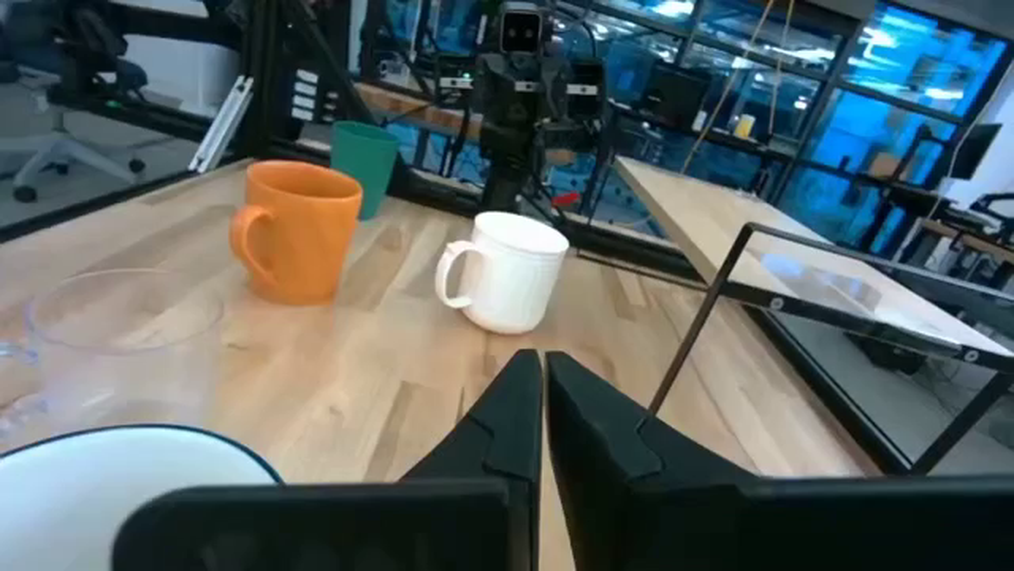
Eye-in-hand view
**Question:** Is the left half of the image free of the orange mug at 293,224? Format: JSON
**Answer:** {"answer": "no"}

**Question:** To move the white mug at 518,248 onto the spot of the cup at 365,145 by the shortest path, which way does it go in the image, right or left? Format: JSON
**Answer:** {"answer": "left"}

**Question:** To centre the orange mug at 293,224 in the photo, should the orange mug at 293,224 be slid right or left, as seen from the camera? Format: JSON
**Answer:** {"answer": "right"}

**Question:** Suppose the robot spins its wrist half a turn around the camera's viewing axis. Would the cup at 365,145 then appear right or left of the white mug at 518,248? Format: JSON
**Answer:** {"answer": "right"}

